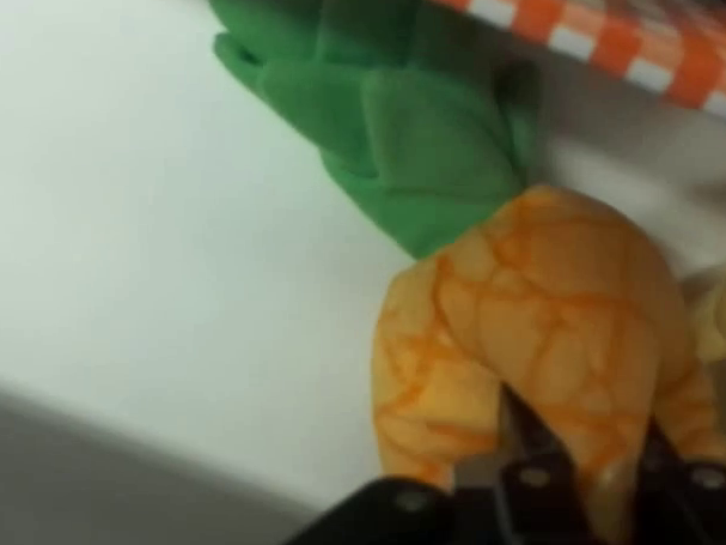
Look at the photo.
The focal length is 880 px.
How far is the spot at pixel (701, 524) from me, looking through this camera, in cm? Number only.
11.2
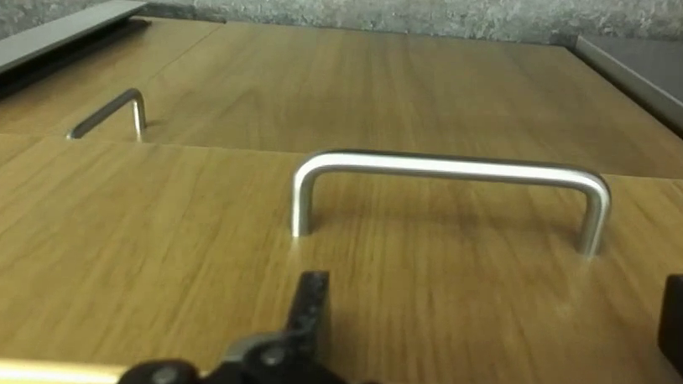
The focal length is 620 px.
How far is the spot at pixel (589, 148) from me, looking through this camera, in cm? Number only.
47.5
